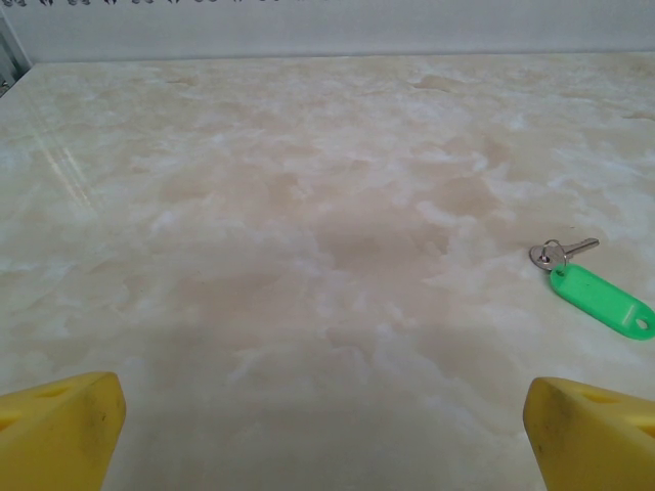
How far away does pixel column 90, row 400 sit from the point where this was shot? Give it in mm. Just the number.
83
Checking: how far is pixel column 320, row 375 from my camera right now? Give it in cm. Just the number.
16.8
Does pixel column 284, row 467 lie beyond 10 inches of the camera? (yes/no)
No.
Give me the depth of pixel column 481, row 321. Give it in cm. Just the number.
18.4
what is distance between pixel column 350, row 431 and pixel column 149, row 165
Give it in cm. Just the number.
21.1
